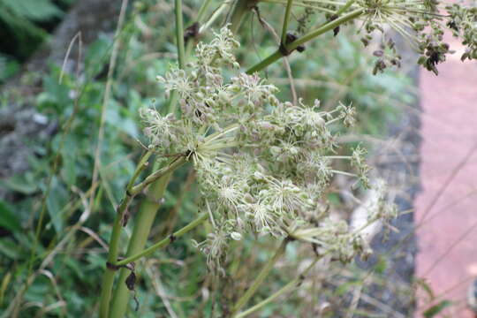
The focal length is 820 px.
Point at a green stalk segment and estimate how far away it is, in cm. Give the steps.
Location: (305, 40)
Edge pixels: (246, 72), (364, 9)
Apparent size = √((364 − 246)² + (72 − 9)²) = 134 px
Physical size ≈ 7.8 cm
Depth = focal length × physical size ÷ apparent size = 820 × 7.8 ÷ 134 = 47.7 cm
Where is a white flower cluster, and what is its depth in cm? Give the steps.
Location: (254, 154)
Edge pixels: (178, 71), (348, 258)
Apparent size = √((348 − 178)² + (258 − 71)²) = 253 px
Physical size ≈ 14.3 cm
Depth = focal length × physical size ÷ apparent size = 820 × 14.3 ÷ 253 = 46.3 cm
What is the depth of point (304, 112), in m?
0.464
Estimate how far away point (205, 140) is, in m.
0.469
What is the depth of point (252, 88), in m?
0.457
